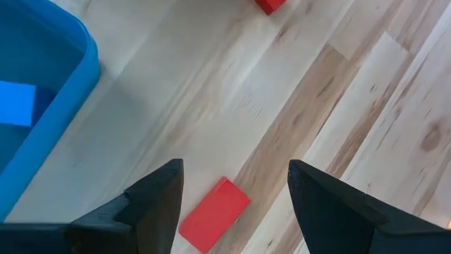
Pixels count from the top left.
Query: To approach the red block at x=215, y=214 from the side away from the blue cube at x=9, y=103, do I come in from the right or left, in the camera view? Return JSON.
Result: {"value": "right"}
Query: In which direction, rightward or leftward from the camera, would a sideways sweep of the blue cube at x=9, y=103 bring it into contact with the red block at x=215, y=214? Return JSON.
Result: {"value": "rightward"}
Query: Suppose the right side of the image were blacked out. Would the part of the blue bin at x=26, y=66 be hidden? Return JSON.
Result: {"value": "no"}
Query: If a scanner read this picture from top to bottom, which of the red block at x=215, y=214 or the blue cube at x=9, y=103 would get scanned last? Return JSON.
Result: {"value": "the red block"}
